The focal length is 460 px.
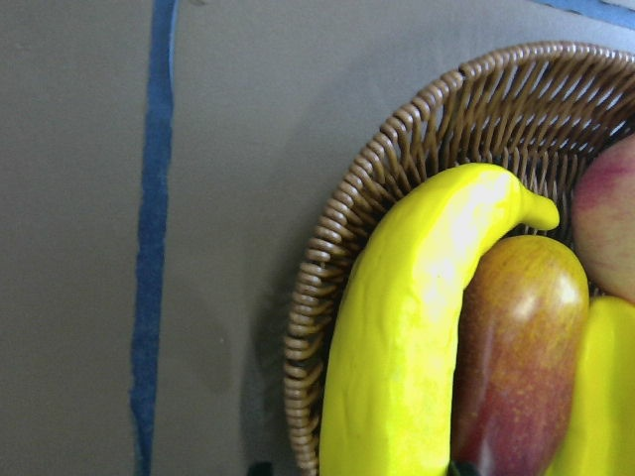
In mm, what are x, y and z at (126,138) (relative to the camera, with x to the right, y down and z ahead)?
(-70, -36, 167)

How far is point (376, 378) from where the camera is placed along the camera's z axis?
136 mm

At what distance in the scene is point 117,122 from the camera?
0.17 metres

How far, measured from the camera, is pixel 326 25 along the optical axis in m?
0.19

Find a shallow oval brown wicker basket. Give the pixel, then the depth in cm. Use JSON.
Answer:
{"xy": [397, 149], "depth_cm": 16.4}

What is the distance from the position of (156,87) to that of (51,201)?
0.06 metres

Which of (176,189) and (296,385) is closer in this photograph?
(296,385)

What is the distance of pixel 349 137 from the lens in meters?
0.20

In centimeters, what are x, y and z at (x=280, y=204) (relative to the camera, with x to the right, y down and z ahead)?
(-1.6, -1.3, 18.7)

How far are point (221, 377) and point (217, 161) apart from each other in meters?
0.09

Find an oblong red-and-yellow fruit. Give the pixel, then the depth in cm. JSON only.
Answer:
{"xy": [521, 337], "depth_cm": 15.9}

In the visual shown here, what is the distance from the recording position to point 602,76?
0.18 meters

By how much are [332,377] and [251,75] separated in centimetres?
11.7

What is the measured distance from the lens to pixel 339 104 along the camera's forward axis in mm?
192

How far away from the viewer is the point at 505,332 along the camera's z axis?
159 millimetres

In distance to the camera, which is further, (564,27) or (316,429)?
(564,27)

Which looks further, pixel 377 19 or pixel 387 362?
pixel 377 19

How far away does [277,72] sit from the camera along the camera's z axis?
0.601 feet

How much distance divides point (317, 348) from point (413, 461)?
0.146ft
